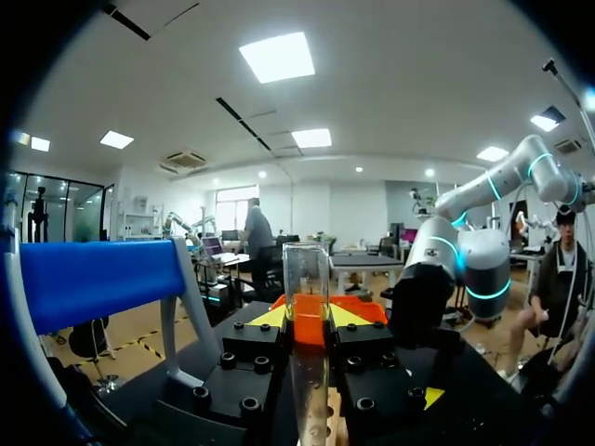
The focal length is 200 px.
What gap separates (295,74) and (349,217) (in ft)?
13.22

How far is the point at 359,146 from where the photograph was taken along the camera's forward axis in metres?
3.34

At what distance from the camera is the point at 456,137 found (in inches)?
92.28

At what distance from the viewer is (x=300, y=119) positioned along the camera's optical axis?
2480mm

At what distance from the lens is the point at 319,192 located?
526.2 centimetres

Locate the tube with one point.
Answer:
(308,298)

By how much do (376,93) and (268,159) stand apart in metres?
2.65

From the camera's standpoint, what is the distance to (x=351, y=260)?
6.612ft

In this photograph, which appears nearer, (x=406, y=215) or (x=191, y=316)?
(x=191, y=316)

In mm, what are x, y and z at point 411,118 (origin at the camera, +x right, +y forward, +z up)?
(1490, 2201, 1645)

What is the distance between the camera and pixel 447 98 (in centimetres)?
154.2

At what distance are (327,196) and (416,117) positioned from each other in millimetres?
3301

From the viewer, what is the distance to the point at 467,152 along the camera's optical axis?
2.76 meters

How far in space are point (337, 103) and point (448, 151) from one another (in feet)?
8.47

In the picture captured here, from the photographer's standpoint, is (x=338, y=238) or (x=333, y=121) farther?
(x=338, y=238)

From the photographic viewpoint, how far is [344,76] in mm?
1576

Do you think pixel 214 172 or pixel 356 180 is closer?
pixel 214 172

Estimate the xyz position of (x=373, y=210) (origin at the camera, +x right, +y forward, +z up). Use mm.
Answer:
(1759, 5071, 599)
